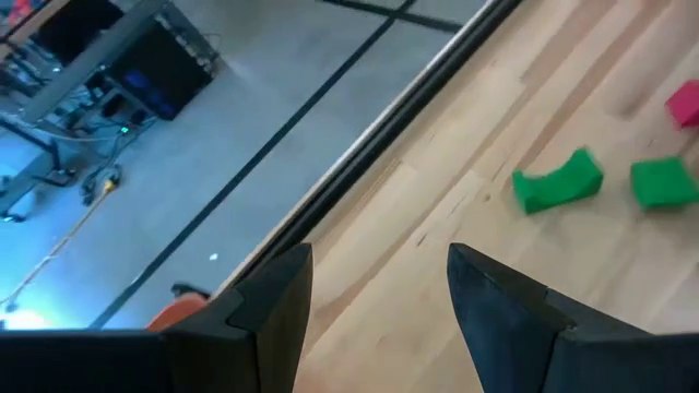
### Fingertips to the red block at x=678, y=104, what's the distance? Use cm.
33.3 cm.

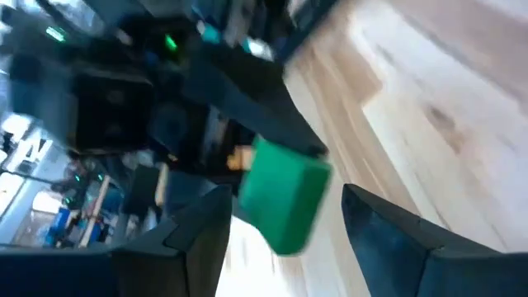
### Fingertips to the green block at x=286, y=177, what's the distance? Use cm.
1.7 cm.

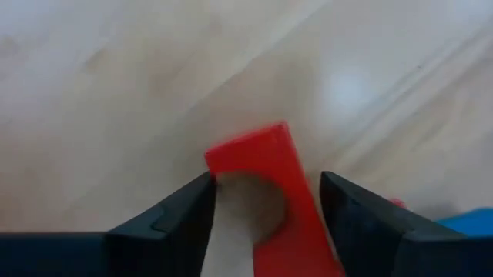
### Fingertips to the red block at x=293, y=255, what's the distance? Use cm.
3.2 cm.

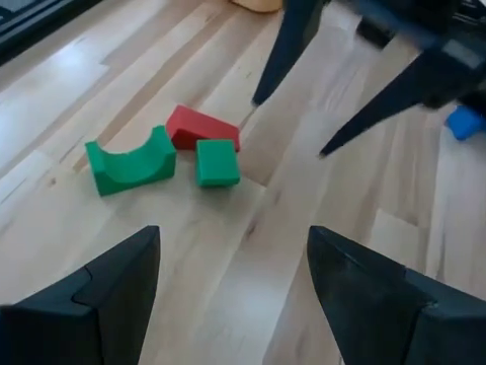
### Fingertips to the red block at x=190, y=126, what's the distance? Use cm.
17.4 cm.

